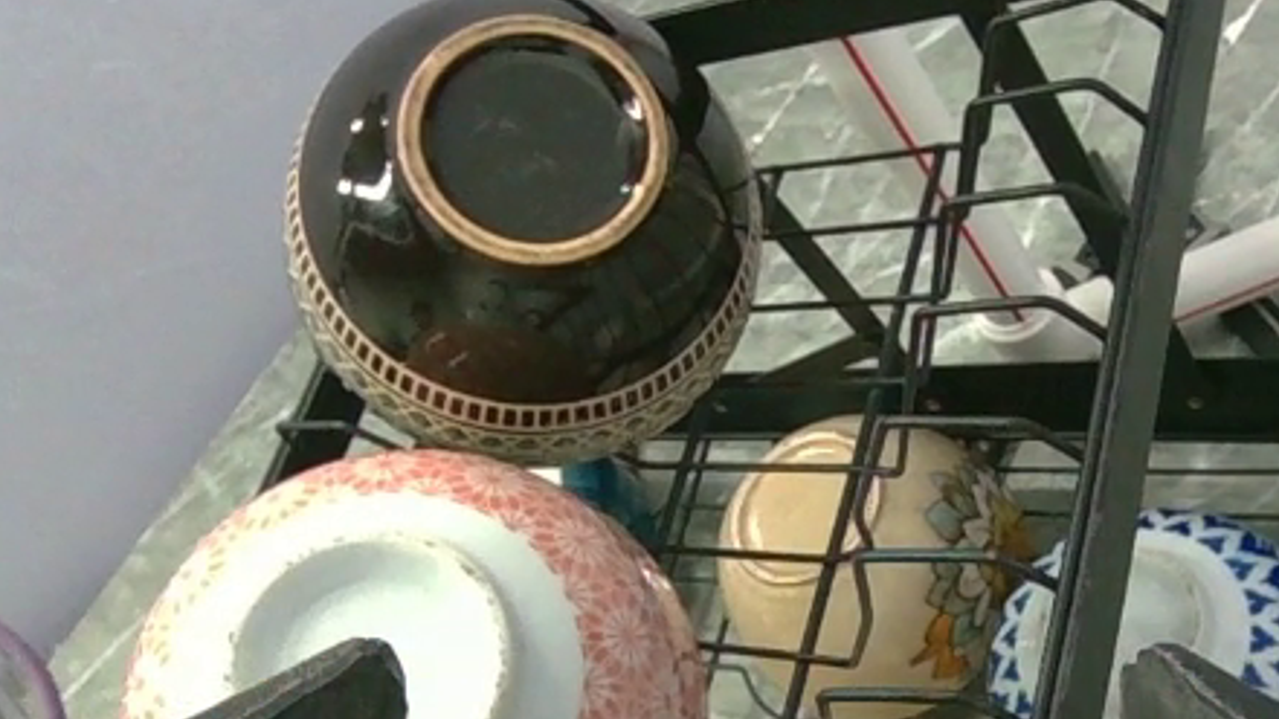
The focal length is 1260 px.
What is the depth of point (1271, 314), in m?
0.468
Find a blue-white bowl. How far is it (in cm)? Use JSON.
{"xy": [1225, 601], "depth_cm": 35.8}
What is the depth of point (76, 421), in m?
0.767
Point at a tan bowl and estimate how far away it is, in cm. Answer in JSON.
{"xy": [909, 618], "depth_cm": 41.8}
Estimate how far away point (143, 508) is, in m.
0.812
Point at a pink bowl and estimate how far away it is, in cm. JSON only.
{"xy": [430, 552], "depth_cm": 21.7}
